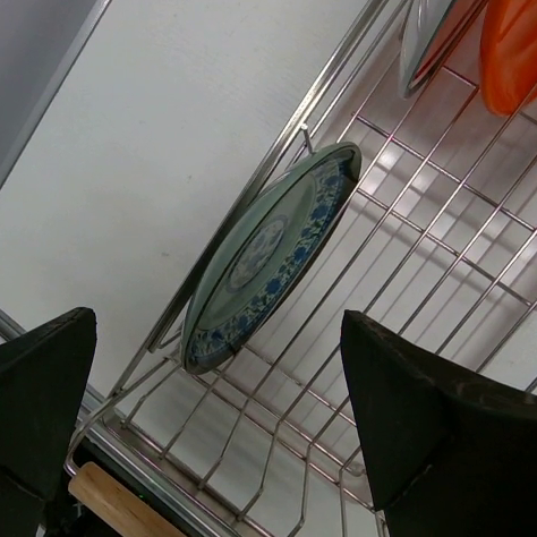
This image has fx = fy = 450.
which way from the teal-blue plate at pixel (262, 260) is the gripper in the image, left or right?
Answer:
left
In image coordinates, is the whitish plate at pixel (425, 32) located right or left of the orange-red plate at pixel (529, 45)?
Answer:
left
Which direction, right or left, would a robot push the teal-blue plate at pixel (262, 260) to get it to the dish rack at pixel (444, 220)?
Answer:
right
